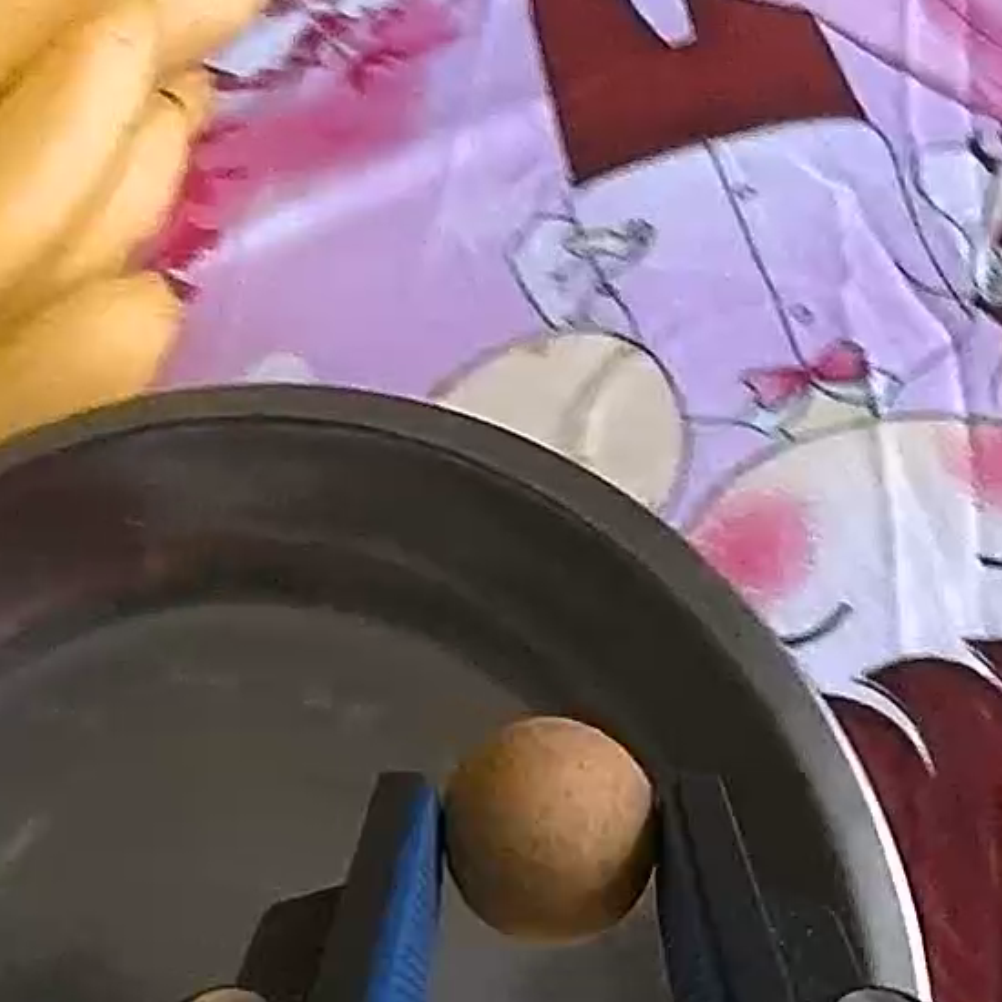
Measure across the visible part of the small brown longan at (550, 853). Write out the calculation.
Real size: about 2.4 cm
Edge pixels: (550, 718), (550, 940)
Size in pixels = 940 - 718 = 222 px
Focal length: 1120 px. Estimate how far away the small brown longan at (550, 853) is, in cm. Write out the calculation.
Depth = focal length * real size / size in pixels = 1120 * 2.4 / 222 = 12.1 cm
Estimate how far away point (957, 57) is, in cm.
28.1
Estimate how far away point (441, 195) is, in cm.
28.0
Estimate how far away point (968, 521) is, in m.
0.203
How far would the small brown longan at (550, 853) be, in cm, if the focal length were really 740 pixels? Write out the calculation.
Depth = focal length * real size / size in pixels = 740 * 2.4 / 222 = 8.0 cm
